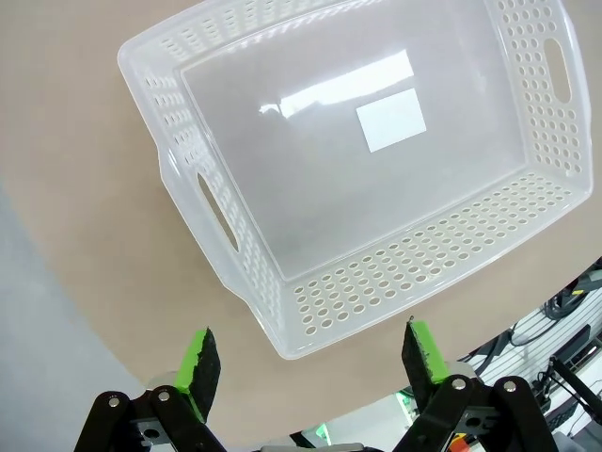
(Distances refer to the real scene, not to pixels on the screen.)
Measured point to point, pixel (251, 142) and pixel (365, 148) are 84 millimeters apart.
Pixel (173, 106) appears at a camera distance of 184 millimeters.
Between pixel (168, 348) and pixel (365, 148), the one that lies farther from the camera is pixel (168, 348).
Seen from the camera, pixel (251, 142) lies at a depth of 234 millimeters.
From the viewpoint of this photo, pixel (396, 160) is 255 millimeters away.
